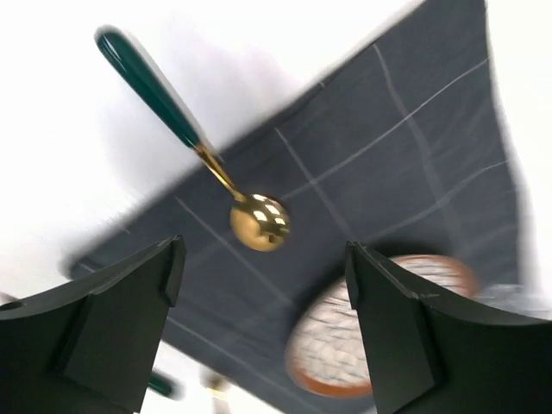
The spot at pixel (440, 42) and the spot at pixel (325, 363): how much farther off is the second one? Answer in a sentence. The distance from the camera to the spot at pixel (325, 363) minus the distance to the spot at pixel (440, 42) comes out to 5.4 inches.
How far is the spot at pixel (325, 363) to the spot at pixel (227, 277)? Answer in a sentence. The estimated distance from the spot at pixel (227, 277) to the spot at pixel (325, 363) is 6.6 inches.
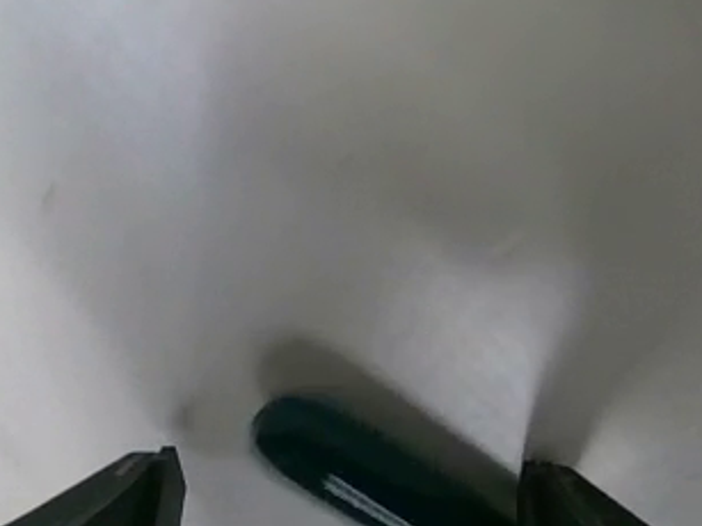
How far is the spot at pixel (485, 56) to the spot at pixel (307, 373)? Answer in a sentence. The estimated distance from the spot at pixel (307, 373) to the spot at pixel (485, 56) is 2.3 inches.
